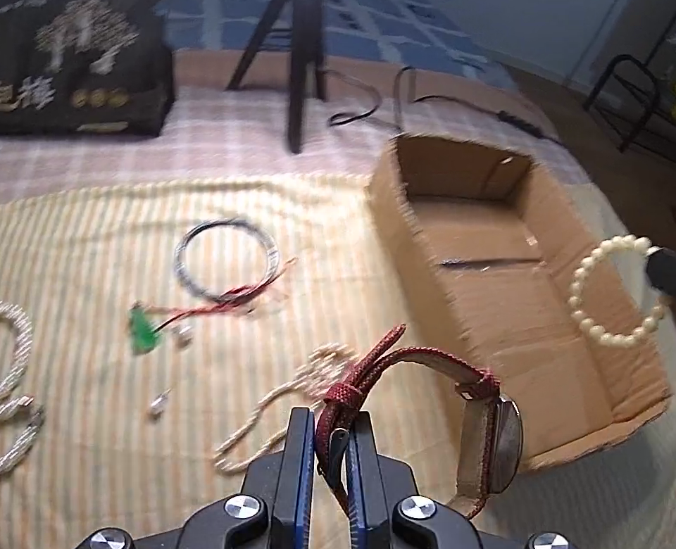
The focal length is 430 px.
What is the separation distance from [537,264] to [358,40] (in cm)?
50.6

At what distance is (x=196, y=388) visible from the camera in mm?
239

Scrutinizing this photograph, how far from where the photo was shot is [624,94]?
1.90 m

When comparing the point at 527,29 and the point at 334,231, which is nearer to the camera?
the point at 334,231

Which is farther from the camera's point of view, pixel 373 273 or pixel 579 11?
pixel 579 11

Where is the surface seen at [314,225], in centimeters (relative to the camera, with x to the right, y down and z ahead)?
(-1.8, -3.8, 33.8)

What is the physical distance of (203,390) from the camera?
0.785 ft

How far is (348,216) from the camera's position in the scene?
0.35 m

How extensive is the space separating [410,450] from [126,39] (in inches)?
15.21

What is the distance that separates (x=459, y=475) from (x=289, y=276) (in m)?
0.21

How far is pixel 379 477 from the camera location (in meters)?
0.09

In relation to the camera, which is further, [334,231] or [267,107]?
[267,107]

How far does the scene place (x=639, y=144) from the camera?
1.70m

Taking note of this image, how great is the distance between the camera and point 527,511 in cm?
23.5

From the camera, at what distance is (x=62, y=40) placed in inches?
11.21

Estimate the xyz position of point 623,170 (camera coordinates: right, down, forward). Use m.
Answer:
(1.159, -0.447, 1.458)

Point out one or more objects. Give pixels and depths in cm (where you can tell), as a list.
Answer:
- wristwatch (493, 453): 11.1 cm
- tiny silver earring (158, 407): 22.4 cm
- dark printed bag (65, 59): 29.6 cm
- small green pendant (141, 329): 25.3 cm
- dark cord hoop (227, 255)
- yellow striped cloth (44, 536): 16.2 cm

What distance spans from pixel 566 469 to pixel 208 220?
0.32 metres
